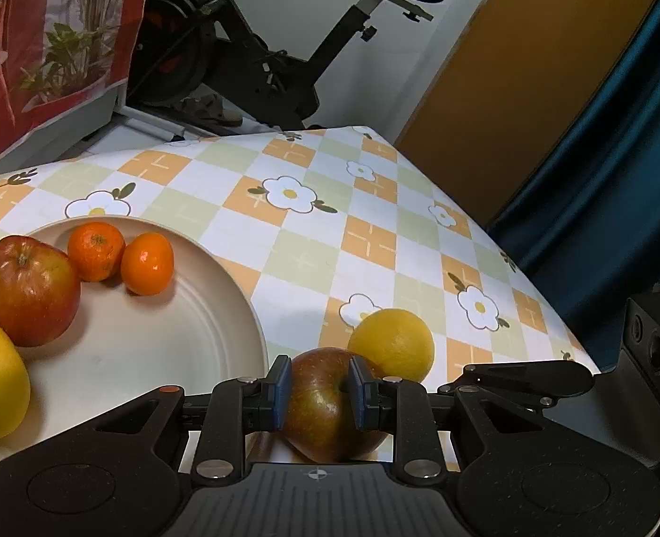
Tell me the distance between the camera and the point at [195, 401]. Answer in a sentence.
Seen from the camera, the point at [195, 401] lies at a depth of 9.5 cm.
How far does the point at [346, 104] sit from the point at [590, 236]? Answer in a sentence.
The actual distance between the point at [590, 236] and the point at [346, 104] is close to 105.1 cm.
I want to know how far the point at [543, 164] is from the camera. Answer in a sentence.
From the lens, the point at [543, 164] is about 71.2 cm away.
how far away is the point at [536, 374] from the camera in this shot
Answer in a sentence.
The range from the camera to the point at [536, 374] is 18.9 cm.
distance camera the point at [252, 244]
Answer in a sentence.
The distance from the camera to the point at [252, 244] is 28.3 cm.
